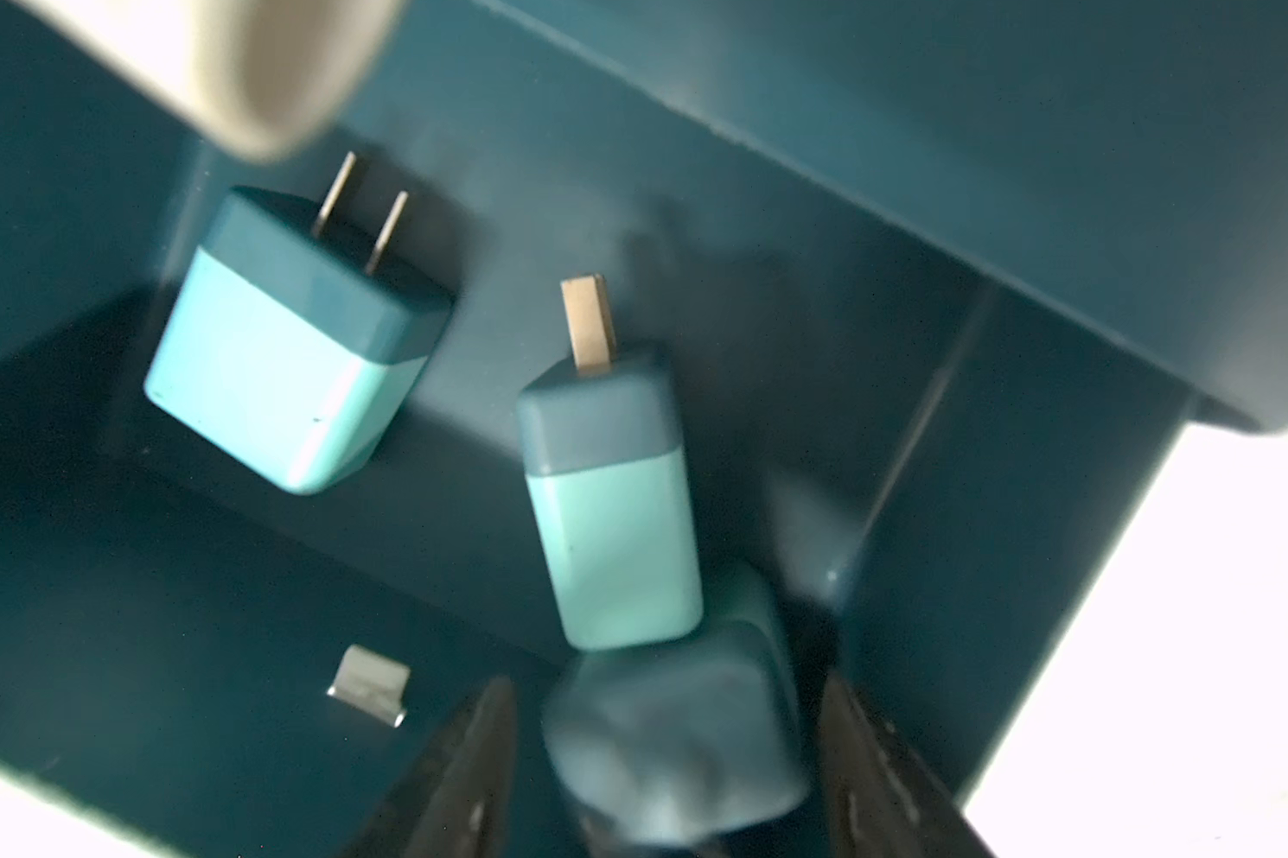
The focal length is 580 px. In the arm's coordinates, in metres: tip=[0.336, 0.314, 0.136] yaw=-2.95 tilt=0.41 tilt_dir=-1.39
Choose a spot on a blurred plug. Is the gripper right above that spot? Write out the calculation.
Blurred plug: at (672, 752)
Where the gripper would land: (672, 669)
Offset right in the picture ≈ 0.001 m
Offset up in the picture ≈ -0.012 m
Picture right, in the arm's axes = (cos(yaw), sin(yaw)) = (cos(-2.95), sin(-2.95)) = (-0.982, -0.190)
Picture up, in the arm's axes = (-sin(yaw), cos(yaw)) = (0.190, -0.982)
Move = offset right × picture right + offset up × picture up = 0.001 × (-0.982, -0.190) + (-0.012) × (0.190, -0.982) = (-0.003, 0.012) m
New position = tip + move = (0.336, 0.314) + (-0.003, 0.012) = (0.333, 0.326) m
Distance to move = √((-0.003)² + 0.012²) = 0.012 m
Lined up (within 0.02 m)? 0.012 < 0.02, so yes
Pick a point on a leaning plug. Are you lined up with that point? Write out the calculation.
Leaning plug: at (609, 510)
Where the gripper would land: (672, 669)
Offset right in the picture ≈ -0.012 m
Offset up in the picture ≈ 0.028 m
Picture right, in the arm's axes = (cos(yaw), sin(yaw)) = (cos(-2.95), sin(-2.95)) = (-0.982, -0.190)
Picture up, in the arm's axes = (-sin(yaw), cos(yaw)) = (0.190, -0.982)
Move = offset right × picture right + offset up × picture up = -0.012 × (-0.982, -0.190) + 0.028 × (0.190, -0.982) = (0.017, -0.025) m
New position = tip + move = (0.336, 0.314) + (0.017, -0.025) = (0.353, 0.289) m
Distance to move = √(0.017² + (-0.025)²) = 0.030 m
Lined up (within 0.02 m)? 0.030 ≥ 0.02, so no
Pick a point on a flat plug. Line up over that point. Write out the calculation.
Flat plug: at (282, 346)
Where the gripper would land: (672, 669)
Offset right in the picture ≈ -0.086 m
Offset up in the picture ≈ 0.055 m
Picture right, in the arm's axes = (cos(yaw), sin(yaw)) = (cos(-2.95), sin(-2.95)) = (-0.982, -0.190)
Picture up, in the arm's axes = (-sin(yaw), cos(yaw)) = (0.190, -0.982)
Move = offset right × picture right + offset up × picture up = -0.086 × (-0.982, -0.190) + 0.055 × (0.190, -0.982) = (0.095, -0.038) m
New position = tip + move = (0.336, 0.314) + (0.095, -0.038) = (0.431, 0.276) m
Distance to move = √(0.095² + (-0.038)²) = 0.102 m
Lined up already (within 0.02 m)? 0.102 ≥ 0.02, so no
